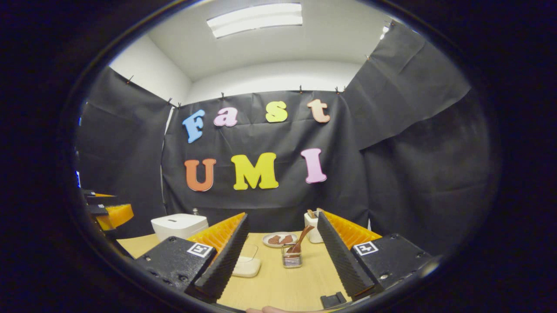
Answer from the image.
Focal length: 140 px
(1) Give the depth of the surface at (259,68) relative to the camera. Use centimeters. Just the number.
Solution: 193
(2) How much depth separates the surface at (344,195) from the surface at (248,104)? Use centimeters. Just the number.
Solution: 21
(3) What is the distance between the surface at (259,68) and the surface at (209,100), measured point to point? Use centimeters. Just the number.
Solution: 137
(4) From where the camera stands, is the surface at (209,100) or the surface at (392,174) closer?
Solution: surface at (392,174)
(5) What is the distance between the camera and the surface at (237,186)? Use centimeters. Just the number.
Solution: 104
